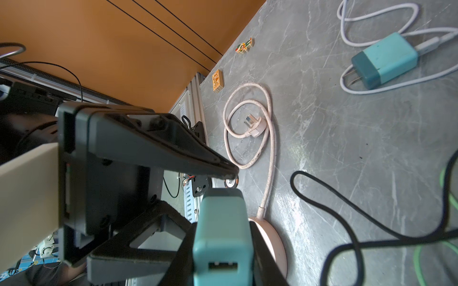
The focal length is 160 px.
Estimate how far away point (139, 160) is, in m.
0.087
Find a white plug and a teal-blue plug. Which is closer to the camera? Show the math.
White plug: pixel (256, 124), depth: about 29.3 cm
Teal-blue plug: pixel (223, 250), depth: about 6.9 cm
Depths: 6.9 < 29.3
Answer: teal-blue plug
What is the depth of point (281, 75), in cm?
31.1
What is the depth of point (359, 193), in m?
0.188
